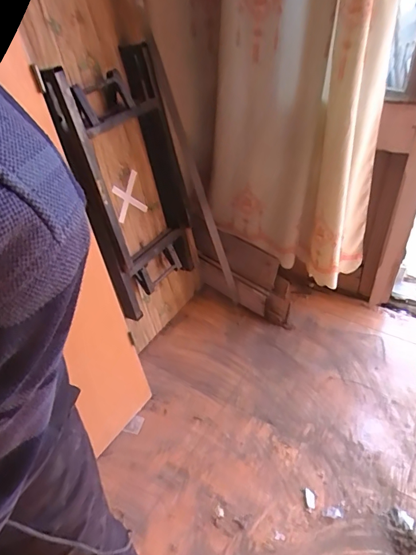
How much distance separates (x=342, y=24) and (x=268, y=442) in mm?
1175

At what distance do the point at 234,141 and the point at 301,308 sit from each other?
74.9 cm

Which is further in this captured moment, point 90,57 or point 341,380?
point 341,380

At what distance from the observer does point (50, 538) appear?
1.742ft

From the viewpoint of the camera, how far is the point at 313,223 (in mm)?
1421

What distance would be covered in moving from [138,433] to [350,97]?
3.825ft

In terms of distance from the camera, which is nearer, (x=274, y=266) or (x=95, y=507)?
(x=95, y=507)

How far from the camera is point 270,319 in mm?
1692

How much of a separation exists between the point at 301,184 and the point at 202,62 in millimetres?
510

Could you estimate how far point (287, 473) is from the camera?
1252 mm

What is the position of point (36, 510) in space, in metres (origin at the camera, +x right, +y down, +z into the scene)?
(-0.216, 0.295, 0.530)

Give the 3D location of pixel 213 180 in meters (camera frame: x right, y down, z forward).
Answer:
(0.021, -0.374, 1.613)

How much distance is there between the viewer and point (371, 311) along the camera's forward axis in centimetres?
175.4

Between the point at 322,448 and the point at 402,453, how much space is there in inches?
9.72

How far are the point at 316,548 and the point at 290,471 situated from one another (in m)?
0.20

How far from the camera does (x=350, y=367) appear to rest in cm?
154.0

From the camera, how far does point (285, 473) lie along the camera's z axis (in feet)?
4.11

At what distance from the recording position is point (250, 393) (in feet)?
4.85

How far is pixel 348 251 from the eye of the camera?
1595 mm

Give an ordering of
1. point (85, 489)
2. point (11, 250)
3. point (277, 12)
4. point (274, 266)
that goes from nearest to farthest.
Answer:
1. point (11, 250)
2. point (85, 489)
3. point (277, 12)
4. point (274, 266)

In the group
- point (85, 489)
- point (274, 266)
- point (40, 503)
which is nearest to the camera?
point (40, 503)

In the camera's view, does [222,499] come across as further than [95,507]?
Yes

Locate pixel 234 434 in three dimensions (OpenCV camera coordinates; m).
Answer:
(0.084, 0.505, 1.349)
